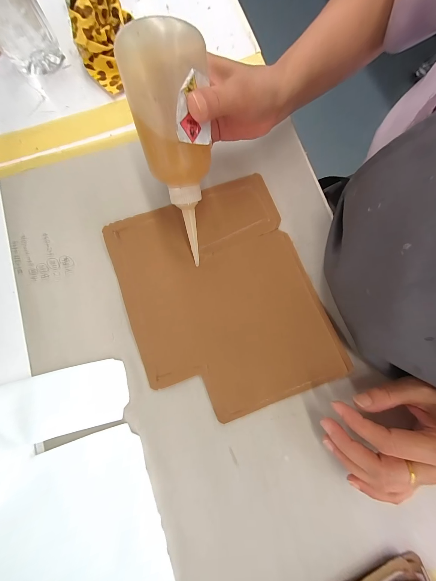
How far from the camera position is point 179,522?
21.0cm

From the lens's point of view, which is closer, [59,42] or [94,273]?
[94,273]

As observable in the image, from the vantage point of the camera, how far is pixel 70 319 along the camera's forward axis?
24.7cm

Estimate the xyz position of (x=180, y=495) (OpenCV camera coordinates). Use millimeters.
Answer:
(-36, 194, 215)

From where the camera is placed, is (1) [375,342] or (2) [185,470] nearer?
(1) [375,342]

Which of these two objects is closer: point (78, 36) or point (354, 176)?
point (354, 176)

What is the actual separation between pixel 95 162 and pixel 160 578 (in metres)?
0.434

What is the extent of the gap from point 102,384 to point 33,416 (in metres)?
0.067

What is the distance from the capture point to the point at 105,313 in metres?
0.246

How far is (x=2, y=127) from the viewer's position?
0.942 feet

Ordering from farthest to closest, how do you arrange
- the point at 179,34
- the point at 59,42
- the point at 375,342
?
the point at 59,42
the point at 375,342
the point at 179,34

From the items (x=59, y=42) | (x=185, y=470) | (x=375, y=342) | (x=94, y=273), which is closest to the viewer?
(x=375, y=342)

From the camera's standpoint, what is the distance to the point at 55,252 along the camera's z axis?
259mm

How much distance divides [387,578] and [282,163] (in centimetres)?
42.1

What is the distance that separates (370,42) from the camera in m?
0.232

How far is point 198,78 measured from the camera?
0.166 m

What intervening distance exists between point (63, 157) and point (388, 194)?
1.140 feet

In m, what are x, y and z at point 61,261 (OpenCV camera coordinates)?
(-0.177, -0.033, 0.258)

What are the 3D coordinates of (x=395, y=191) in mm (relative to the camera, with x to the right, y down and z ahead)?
(124, -69, 158)

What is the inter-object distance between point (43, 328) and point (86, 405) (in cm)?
9.5

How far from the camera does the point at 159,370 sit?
232 mm

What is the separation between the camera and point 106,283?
250 millimetres

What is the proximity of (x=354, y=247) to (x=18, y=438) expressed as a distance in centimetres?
35.0
